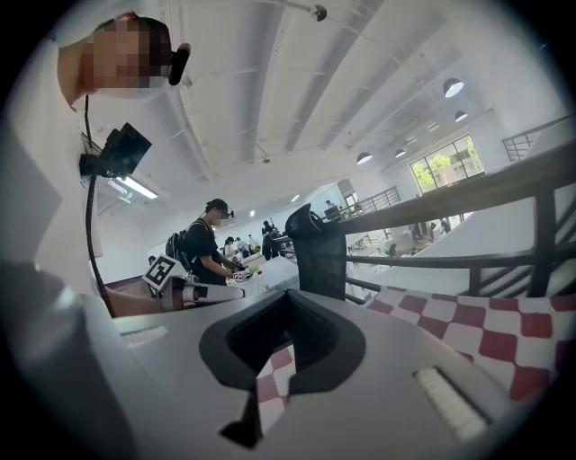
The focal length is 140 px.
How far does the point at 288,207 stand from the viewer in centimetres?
489.1

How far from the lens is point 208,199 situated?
150.29 inches

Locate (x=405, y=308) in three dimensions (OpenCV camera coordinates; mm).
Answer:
(341, 241, 290)

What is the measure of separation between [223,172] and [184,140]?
67.51 inches

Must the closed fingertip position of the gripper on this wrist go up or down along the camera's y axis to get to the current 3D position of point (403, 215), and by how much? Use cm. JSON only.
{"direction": "up", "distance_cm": 9.1}

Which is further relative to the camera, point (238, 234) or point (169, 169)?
point (238, 234)

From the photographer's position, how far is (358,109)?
9.389 feet

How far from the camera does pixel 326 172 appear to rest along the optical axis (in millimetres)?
4581

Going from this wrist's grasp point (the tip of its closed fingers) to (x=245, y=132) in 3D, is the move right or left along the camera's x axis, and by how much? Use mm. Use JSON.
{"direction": "left", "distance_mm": 1080}

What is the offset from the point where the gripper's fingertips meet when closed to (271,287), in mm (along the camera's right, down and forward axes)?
(-121, 386, 830)

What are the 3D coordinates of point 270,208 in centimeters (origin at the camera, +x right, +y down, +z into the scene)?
(-64.6, -62.7, 470.4)

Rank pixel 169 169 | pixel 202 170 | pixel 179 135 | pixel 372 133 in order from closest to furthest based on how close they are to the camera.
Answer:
pixel 179 135 < pixel 169 169 < pixel 202 170 < pixel 372 133

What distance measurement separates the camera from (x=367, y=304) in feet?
1.331

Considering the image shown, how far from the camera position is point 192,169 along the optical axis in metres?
3.089

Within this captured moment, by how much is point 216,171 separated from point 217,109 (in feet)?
6.224

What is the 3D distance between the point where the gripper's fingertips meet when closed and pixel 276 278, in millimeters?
1047

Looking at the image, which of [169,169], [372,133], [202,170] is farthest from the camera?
[372,133]

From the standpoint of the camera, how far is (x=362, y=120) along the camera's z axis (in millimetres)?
3418

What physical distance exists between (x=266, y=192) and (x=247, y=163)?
1.166 metres

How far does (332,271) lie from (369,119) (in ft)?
17.043

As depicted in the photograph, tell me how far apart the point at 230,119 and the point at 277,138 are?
1.525m

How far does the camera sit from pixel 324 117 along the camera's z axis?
317.8 cm

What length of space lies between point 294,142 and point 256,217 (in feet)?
9.090

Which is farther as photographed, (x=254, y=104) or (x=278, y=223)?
(x=278, y=223)

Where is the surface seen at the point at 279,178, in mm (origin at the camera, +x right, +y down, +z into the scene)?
(-308, -1574, 4269)

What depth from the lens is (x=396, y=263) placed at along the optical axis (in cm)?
46.5
